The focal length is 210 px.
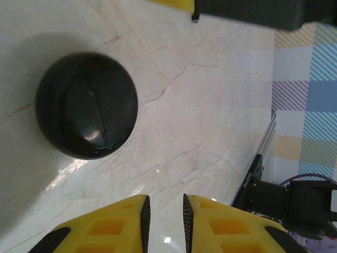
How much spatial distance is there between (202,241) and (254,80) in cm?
37.3

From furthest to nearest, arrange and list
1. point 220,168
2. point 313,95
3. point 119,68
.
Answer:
1. point 313,95
2. point 220,168
3. point 119,68

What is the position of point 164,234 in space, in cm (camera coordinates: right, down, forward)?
(-0.3, 9.7, 18.5)

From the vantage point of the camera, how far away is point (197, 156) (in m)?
0.221

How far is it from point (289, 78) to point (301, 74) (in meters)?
0.030

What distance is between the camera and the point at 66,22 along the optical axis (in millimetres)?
93

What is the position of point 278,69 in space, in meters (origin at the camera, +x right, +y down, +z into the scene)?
(0.303, -0.158, 0.576)

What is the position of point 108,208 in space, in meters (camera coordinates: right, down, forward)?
(-0.022, 0.030, 0.074)

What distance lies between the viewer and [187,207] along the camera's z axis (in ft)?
0.273

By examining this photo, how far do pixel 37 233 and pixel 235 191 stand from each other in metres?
0.327

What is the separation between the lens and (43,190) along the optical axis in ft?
0.307

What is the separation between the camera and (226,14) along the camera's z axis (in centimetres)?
6.5

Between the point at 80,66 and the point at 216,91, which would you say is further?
the point at 216,91

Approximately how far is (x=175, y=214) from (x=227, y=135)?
5.45 inches

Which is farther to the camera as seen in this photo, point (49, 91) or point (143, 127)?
point (143, 127)

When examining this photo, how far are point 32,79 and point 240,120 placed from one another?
304mm

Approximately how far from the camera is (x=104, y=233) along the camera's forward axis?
0.222ft

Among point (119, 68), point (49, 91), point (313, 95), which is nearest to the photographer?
point (49, 91)

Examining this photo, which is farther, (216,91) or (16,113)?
(216,91)

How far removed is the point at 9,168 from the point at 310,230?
39.7 cm

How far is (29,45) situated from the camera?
0.082 meters

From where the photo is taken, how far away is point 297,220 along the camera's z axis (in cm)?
33.6

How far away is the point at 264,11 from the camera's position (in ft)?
0.210
